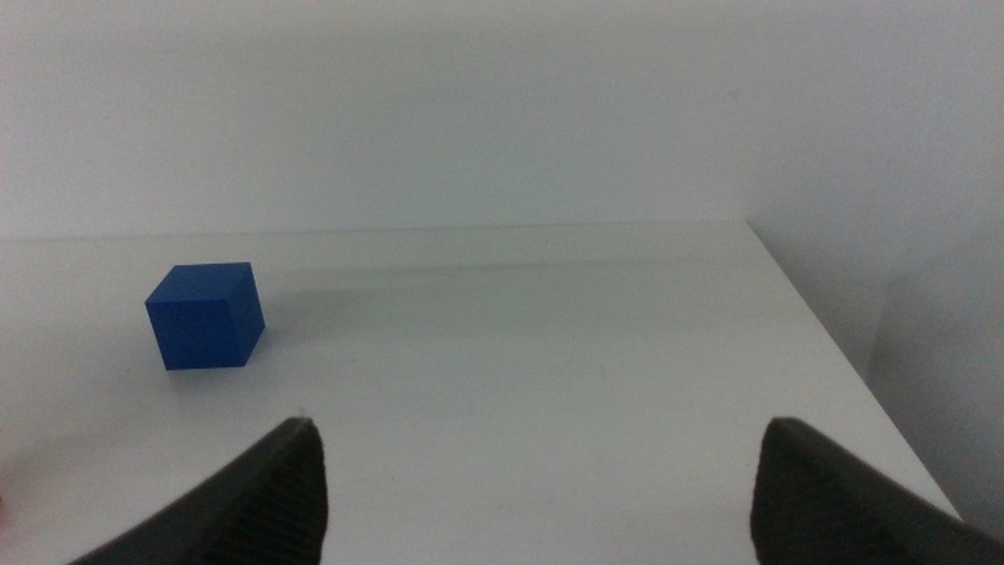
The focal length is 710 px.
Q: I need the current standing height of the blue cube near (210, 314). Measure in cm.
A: 5.1
